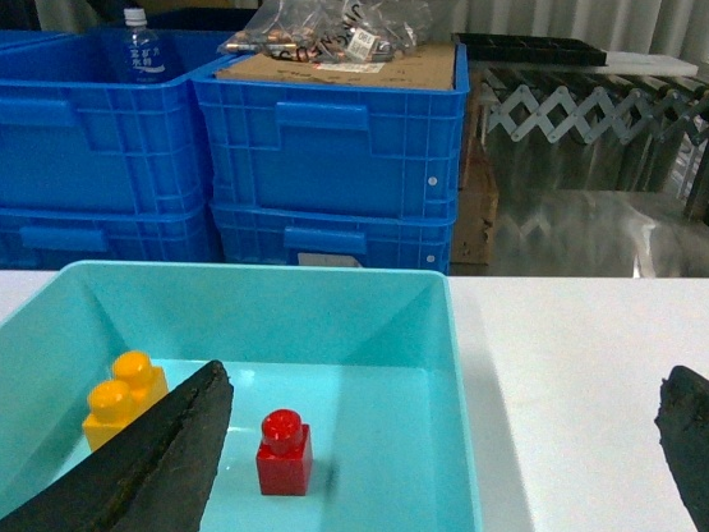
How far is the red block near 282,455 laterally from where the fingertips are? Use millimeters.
left by 83 mm

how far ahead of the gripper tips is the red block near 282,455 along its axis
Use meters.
0.143 m

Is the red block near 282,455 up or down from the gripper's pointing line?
down

